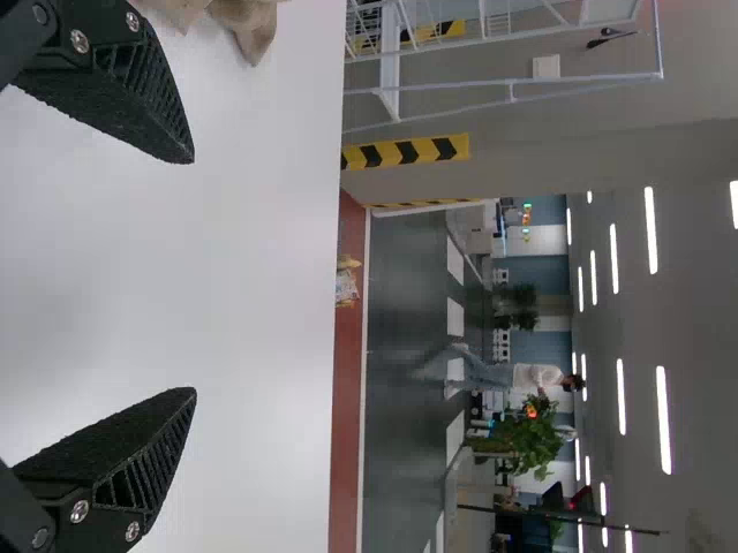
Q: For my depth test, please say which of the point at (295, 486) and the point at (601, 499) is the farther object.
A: the point at (601, 499)
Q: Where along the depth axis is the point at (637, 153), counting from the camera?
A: 2.16 m
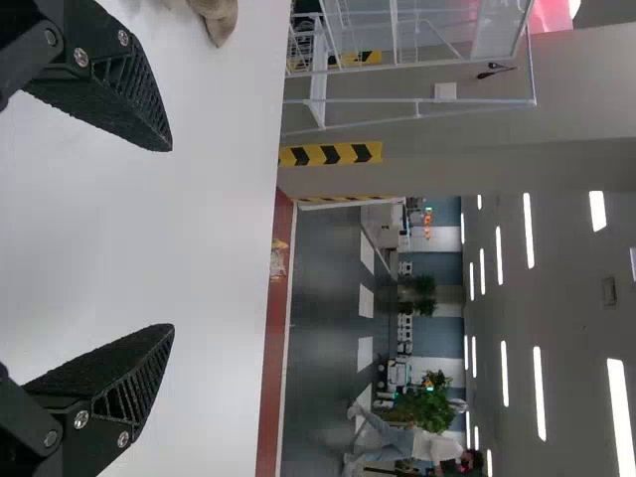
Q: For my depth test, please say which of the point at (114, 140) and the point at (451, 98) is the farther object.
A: the point at (451, 98)
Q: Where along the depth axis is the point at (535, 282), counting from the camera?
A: 5.88 m
